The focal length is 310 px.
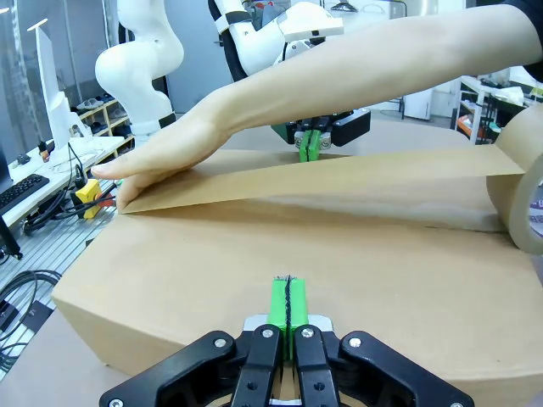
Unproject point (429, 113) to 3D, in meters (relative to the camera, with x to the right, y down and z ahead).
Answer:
(2.005, -1.238, 3.428)

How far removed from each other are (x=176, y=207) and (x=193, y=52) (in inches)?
153.95

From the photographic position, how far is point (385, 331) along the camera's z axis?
13.6 cm

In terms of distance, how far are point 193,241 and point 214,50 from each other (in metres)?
3.853

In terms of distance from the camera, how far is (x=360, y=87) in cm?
24.5

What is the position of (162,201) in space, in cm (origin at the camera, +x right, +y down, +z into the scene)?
(-9.5, -0.8, 25.6)

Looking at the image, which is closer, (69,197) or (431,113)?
(69,197)

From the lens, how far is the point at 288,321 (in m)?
0.116

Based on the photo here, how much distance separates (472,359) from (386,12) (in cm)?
402.5

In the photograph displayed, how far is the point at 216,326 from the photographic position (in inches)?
5.80

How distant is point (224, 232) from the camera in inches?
8.32

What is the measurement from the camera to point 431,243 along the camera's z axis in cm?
18.4

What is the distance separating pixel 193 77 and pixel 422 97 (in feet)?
9.622

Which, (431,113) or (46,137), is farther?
(431,113)

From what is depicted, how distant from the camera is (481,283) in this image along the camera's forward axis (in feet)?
0.522

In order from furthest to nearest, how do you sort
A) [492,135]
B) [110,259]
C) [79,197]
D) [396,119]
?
[396,119] → [492,135] → [79,197] → [110,259]

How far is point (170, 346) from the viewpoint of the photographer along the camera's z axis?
0.505 feet
